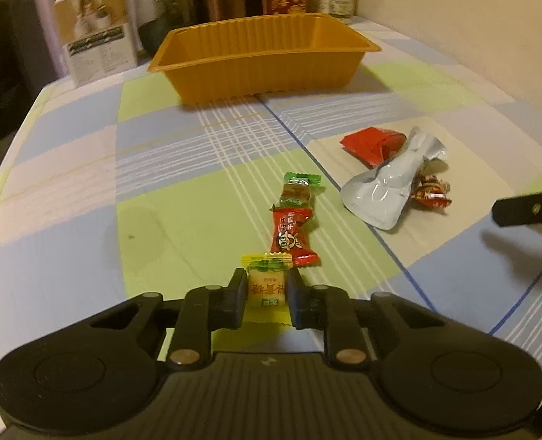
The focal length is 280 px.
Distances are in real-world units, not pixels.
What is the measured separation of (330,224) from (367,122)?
150 millimetres

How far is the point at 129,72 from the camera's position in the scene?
42.3 cm

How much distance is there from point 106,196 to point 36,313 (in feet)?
0.40

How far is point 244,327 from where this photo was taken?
0.506ft

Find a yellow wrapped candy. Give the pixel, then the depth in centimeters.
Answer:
(267, 287), 15.1 centimeters

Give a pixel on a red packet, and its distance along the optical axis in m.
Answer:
(373,144), 0.228 m

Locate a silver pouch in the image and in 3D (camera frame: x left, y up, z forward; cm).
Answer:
(387, 184), at (-8.7, 2.6, 19.9)

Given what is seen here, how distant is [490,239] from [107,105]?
483 millimetres

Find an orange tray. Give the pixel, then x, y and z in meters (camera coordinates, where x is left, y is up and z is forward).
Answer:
(260, 55), at (0.011, 0.173, 0.265)

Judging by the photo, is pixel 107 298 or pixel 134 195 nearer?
pixel 107 298

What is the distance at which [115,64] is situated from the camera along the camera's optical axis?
0.41 metres

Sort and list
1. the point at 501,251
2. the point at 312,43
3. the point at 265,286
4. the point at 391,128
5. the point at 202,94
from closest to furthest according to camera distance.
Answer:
the point at 265,286
the point at 501,251
the point at 391,128
the point at 202,94
the point at 312,43

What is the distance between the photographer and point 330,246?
19.3cm

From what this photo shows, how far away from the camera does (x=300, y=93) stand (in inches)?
12.94

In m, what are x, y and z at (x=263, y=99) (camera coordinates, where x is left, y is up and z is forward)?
(0.009, 0.144, 0.322)

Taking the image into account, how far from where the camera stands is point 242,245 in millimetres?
195

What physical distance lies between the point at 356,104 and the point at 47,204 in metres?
0.36

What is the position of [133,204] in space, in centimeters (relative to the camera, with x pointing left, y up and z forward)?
(11.5, 1.2, 22.0)

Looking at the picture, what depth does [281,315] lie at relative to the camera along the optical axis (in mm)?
149

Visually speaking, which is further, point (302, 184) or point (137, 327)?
point (302, 184)

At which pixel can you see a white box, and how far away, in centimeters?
[94, 51], 37.5 centimeters

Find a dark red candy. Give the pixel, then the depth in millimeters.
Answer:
[429,192], 196 millimeters

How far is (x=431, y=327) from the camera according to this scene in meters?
0.07
